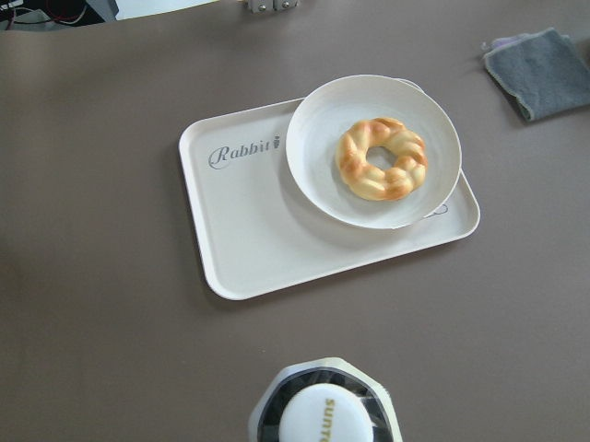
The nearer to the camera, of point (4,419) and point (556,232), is point (4,419).
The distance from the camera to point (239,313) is 43cm.
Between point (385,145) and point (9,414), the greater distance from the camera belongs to point (385,145).
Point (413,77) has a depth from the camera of 56cm.
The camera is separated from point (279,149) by 51cm.
